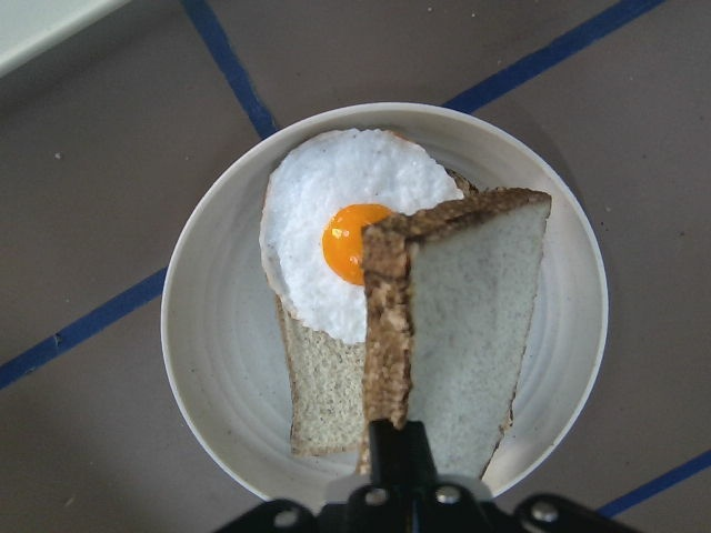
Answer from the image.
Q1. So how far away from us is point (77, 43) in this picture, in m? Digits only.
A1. 0.218

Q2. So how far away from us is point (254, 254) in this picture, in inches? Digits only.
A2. 9.3

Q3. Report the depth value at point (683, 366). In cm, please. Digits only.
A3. 27.2

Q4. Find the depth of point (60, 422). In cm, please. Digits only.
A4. 25.9

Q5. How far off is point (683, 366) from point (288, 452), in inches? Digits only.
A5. 8.3

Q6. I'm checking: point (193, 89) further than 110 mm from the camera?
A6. Yes

